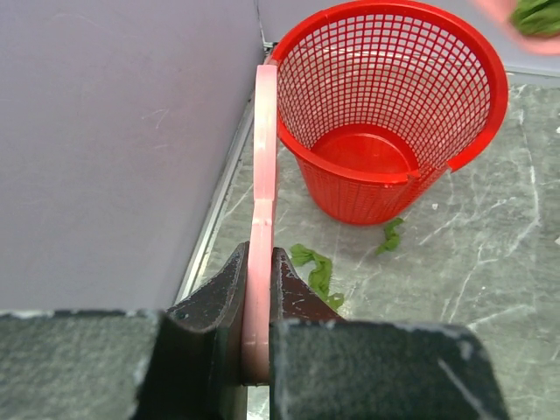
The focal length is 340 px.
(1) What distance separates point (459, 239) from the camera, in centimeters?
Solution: Maybe 50.9 cm.
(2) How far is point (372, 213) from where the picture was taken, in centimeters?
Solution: Its depth is about 45.4 cm.
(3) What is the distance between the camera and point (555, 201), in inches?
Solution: About 20.2 in.
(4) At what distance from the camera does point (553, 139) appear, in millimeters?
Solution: That's 553 mm.
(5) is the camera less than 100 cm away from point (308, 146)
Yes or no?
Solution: Yes.
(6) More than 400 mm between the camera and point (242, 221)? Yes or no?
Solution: Yes.
